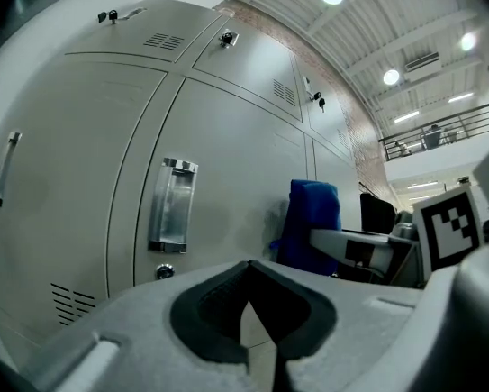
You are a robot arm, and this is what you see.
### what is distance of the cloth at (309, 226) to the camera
roughly 16.3 cm

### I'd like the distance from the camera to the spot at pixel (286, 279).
roughly 7.2 cm

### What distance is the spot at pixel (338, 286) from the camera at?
roughly 5.8 cm

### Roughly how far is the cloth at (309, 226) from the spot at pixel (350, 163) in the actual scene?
roughly 40.1 cm

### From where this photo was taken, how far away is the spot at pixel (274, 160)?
roughly 22.2 cm

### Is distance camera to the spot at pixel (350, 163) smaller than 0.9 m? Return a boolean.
true

